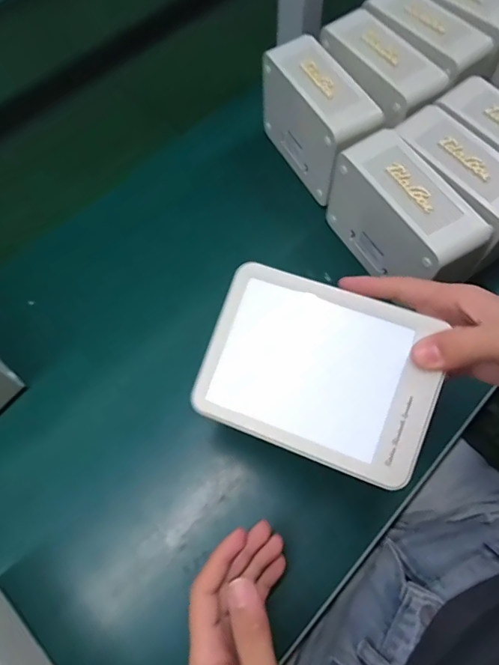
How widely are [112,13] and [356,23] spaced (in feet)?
1.726

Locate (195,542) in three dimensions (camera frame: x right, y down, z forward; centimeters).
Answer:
(-4.4, 16.9, 34.8)

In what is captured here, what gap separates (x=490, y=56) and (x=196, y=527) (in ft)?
1.786

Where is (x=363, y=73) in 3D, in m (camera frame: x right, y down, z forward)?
(0.113, -0.257, 0.428)

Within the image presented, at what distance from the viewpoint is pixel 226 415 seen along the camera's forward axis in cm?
27.4

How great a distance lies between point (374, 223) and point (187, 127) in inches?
10.90

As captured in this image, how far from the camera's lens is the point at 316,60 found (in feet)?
1.379

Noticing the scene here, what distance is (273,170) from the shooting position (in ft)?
1.699

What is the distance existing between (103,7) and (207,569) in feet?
2.895

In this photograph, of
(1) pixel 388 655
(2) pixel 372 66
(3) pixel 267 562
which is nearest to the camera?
(3) pixel 267 562

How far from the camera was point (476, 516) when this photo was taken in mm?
443

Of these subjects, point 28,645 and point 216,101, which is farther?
point 216,101

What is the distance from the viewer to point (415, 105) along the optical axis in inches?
16.09

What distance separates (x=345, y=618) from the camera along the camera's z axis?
0.383 metres

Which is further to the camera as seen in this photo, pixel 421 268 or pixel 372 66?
pixel 372 66

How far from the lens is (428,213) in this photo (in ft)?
1.142

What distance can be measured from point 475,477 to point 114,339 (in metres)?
0.452

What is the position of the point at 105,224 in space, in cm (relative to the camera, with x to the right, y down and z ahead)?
(-18.3, -13.7, 54.8)

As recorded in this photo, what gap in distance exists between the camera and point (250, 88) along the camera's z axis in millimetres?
489

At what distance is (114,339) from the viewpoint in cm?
54.7

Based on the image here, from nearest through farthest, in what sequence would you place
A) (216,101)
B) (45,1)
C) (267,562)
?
(267,562) → (216,101) → (45,1)

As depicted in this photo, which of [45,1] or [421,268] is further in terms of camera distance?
[45,1]

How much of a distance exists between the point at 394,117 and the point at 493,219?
0.509ft
